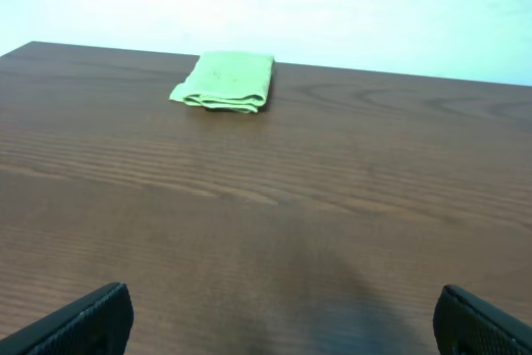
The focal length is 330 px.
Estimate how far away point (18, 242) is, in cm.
28.1
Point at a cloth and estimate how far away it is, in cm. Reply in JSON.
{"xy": [227, 82], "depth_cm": 45.7}
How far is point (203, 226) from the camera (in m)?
0.303
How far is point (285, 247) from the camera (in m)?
0.290
